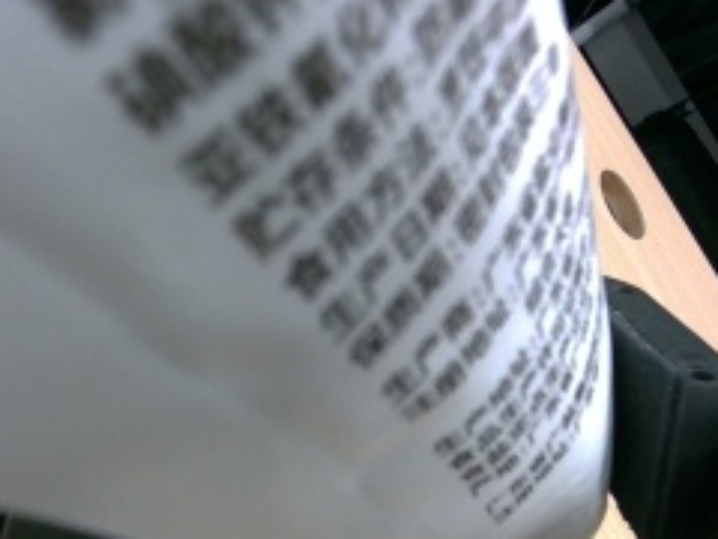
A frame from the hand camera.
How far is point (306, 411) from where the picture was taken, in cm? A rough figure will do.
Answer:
5 cm
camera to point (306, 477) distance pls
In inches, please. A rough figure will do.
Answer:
2 in
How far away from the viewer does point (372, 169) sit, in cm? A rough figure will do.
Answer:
4 cm
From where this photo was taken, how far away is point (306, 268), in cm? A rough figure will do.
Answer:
4 cm
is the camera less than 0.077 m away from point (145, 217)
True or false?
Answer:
True
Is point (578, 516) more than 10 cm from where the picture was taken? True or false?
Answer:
False
